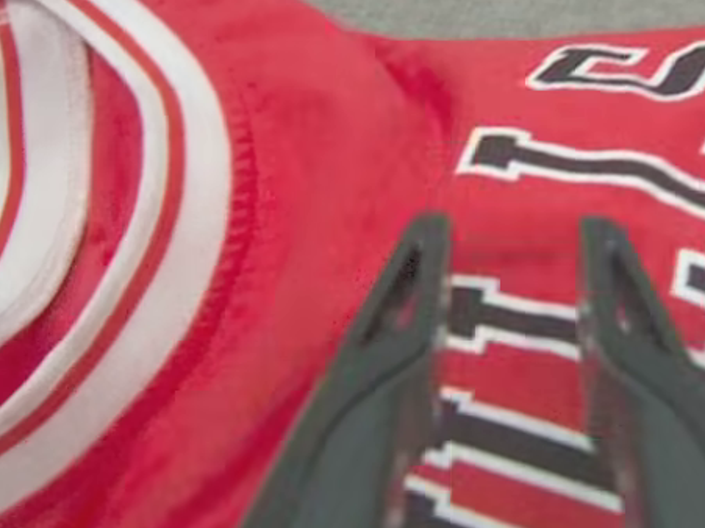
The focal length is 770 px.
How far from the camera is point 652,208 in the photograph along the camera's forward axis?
12.4 centimetres

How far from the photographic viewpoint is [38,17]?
0.195 m

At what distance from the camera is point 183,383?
154 millimetres

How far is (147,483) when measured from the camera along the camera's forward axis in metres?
0.151

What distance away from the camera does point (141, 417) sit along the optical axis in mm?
154

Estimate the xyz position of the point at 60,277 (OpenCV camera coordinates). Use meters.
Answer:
(-0.061, 0.002, 0.181)

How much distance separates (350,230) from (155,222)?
0.125 feet

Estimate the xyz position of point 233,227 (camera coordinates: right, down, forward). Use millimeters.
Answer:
(-22, -8, 154)

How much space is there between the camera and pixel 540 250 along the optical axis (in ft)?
0.419

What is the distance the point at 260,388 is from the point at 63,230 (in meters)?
0.067

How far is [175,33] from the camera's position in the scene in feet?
0.578

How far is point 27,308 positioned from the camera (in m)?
0.180

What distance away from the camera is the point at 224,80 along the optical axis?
0.168 meters

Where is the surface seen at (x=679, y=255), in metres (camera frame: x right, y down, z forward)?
(0.053, -0.001, 0.118)
